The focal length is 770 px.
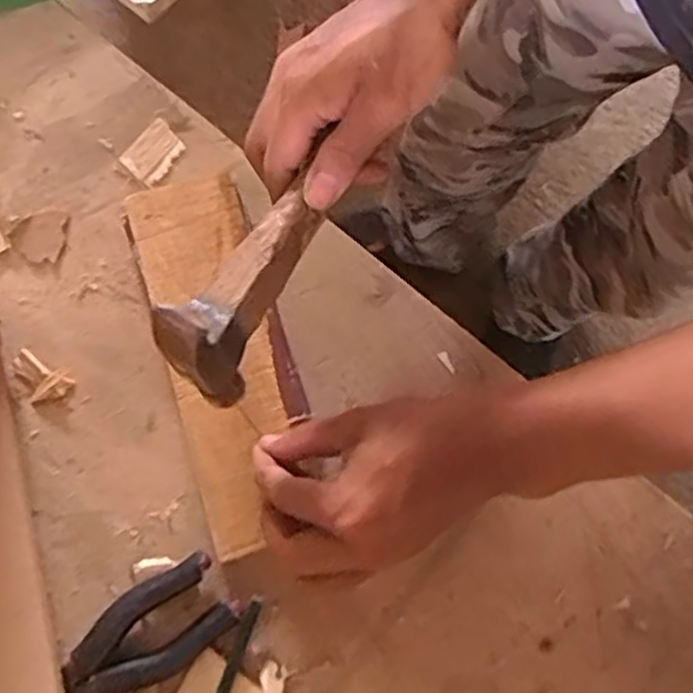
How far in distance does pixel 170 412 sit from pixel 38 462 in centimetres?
8.8

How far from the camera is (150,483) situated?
48.4 centimetres

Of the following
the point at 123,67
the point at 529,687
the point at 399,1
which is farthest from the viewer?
the point at 123,67

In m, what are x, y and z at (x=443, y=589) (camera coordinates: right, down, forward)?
(0.056, 0.140, 0.476)

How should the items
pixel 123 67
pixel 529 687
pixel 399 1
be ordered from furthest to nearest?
pixel 123 67 → pixel 529 687 → pixel 399 1

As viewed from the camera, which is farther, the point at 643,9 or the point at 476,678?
the point at 643,9

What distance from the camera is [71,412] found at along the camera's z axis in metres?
0.491

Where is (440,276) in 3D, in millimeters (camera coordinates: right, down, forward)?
(154, -119, 1278)

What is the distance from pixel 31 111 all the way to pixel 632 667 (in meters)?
0.518

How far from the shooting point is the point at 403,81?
364 mm

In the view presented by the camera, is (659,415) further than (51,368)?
No

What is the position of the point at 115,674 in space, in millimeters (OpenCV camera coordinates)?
(-130, 181, 451)

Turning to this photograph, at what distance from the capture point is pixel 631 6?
1.767 ft

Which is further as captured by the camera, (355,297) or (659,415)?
(355,297)

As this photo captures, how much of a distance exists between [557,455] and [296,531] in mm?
142

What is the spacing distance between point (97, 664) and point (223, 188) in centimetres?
29.1

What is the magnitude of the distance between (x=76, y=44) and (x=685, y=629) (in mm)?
543

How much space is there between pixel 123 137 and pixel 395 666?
37.6 centimetres

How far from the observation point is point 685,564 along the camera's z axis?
47.2cm

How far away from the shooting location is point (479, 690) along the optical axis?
46.6cm

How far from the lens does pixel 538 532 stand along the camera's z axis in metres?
0.480

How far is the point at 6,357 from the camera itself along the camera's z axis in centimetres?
49.3

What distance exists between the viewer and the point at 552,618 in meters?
0.469
